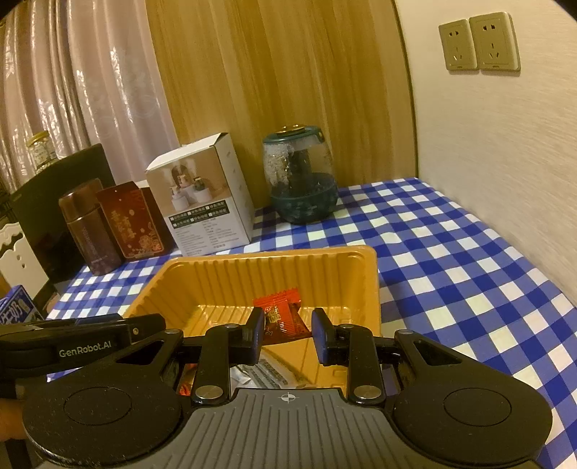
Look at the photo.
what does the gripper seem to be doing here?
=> It looks like it's picking a small red item out of the bin or placing it in there.
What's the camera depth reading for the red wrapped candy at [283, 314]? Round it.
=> 14 centimeters
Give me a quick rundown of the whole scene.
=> A table with a blue and white checkered cloth holds a yellow-orange bin with a few items in it, including something red near the gripper. Behind the bin are a white box with bottles pictured on it, a glass jar with a dark lid and some brown containers. A wood panel, a curtain and a pale wall with two outlet plates are in the background.
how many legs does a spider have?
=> A spider has eight legs.
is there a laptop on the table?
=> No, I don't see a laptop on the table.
